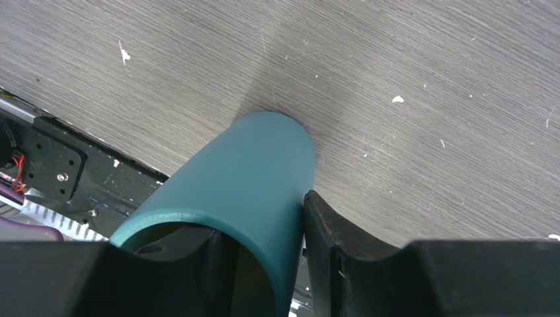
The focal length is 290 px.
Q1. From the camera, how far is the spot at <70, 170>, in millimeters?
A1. 324 millimeters, roughly.

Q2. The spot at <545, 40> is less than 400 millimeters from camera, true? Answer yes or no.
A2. yes

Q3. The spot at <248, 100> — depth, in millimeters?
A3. Roughly 292 millimeters.

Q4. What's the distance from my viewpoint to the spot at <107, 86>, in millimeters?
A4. 302 millimeters or so.

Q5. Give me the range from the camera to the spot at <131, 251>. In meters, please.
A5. Approximately 0.108 meters.

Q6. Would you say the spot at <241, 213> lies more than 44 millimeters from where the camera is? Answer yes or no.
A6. yes

